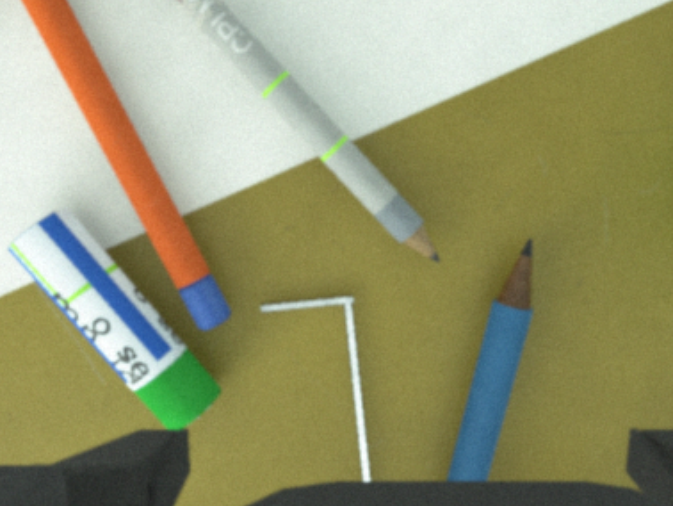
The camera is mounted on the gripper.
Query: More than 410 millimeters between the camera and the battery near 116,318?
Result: No
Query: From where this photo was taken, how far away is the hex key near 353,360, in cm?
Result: Roughly 20.6 centimeters
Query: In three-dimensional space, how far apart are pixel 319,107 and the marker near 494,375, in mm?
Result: Roughly 87 millimeters
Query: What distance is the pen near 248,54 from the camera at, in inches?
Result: Roughly 7.3 inches
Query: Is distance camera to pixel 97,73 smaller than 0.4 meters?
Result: Yes
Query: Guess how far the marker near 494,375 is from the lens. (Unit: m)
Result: Roughly 0.197 meters
